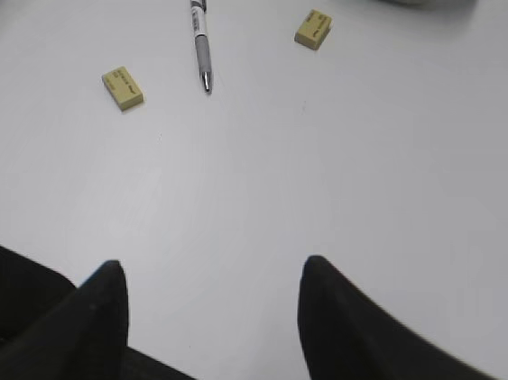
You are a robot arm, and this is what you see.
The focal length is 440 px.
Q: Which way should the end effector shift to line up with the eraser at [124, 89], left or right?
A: left
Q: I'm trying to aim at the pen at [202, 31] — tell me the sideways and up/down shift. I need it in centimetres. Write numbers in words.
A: one centimetre left, five centimetres up
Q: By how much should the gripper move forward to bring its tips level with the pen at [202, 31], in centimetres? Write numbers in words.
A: thirty-two centimetres
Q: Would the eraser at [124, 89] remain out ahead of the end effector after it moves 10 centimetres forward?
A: yes
